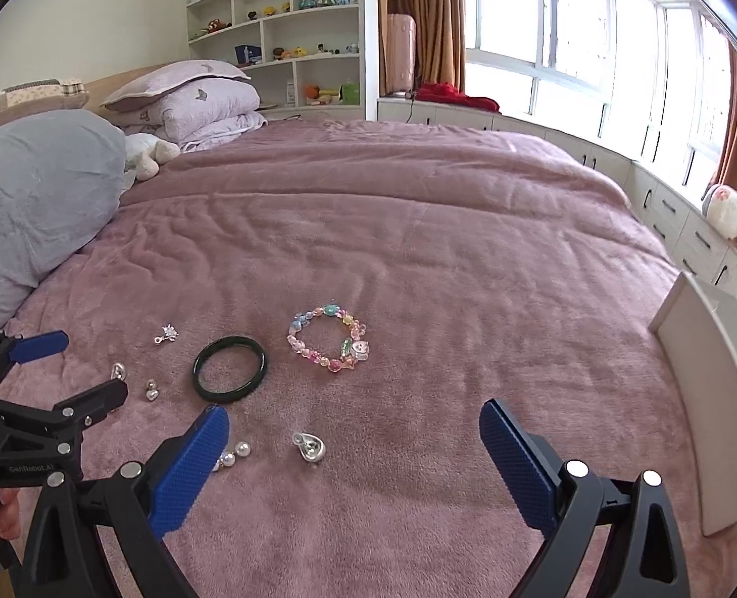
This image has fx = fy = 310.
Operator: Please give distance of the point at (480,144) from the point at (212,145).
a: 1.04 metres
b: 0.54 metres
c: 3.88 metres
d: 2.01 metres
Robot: a
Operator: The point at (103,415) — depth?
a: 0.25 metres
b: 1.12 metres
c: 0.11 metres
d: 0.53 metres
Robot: c
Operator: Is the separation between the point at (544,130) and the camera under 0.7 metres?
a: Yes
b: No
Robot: b
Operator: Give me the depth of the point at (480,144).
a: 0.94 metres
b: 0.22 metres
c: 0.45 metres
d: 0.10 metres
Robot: a
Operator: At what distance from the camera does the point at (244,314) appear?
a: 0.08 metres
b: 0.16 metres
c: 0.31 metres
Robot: c
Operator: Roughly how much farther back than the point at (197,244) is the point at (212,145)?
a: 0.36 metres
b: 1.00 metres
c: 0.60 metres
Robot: c
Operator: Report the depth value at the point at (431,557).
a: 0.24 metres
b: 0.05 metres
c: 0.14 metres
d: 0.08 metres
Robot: c
